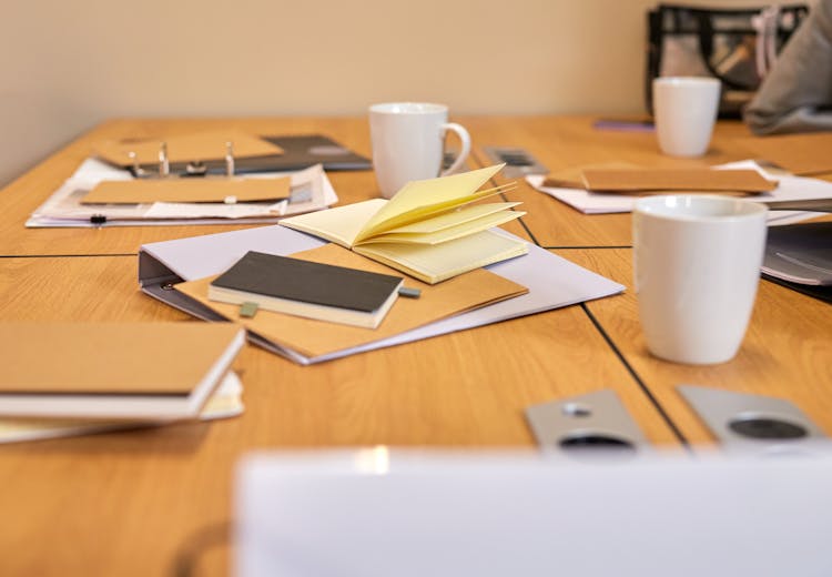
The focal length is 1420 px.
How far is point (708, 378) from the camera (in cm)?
95.1
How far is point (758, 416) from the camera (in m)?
0.898
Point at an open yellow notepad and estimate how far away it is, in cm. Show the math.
Location: (423, 226)
Edge pixels: (283, 224), (525, 213)
Apparent span = sqrt((525 - 283)^2 + (224 - 213)^2) = 242 px
True span ≈ 19.8 cm
Distance = focal length * true span / apparent span = 1420 * 19.8 / 242 = 116.2 cm
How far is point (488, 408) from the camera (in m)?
0.913
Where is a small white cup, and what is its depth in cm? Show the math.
Location: (697, 273)
Edge pixels: (690, 362), (701, 195)
Apparent span = sqrt((701 - 690)^2 + (362 - 195)^2) = 167 px
True span ≈ 11.2 cm
Distance = focal length * true span / apparent span = 1420 * 11.2 / 167 = 95.2 cm
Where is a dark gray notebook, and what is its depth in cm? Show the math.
Location: (306, 289)
Edge pixels: (215, 280), (395, 297)
Apparent span = sqrt((395 - 215)^2 + (297 - 280)^2) = 181 px
True span ≈ 13.2 cm
Distance = focal length * true span / apparent span = 1420 * 13.2 / 181 = 103.6 cm
